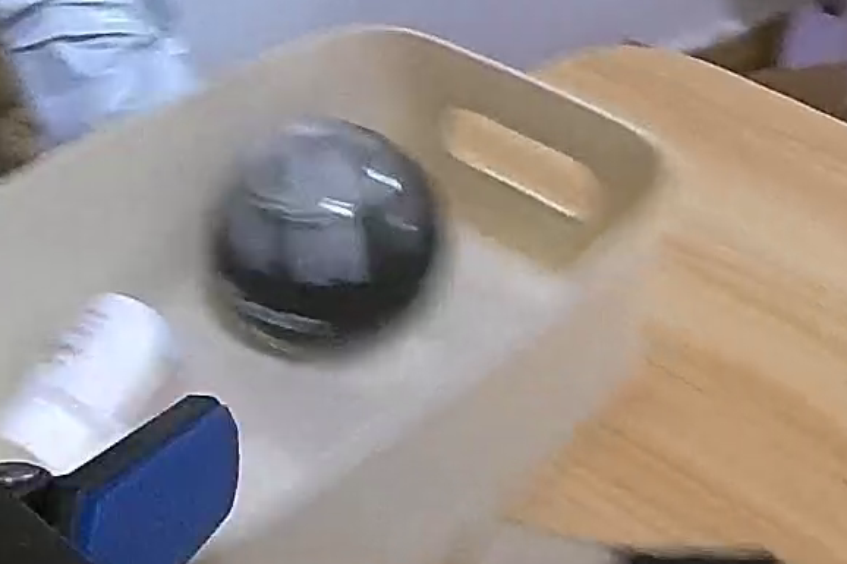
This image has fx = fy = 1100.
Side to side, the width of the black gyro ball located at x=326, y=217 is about 6.7 centimeters.
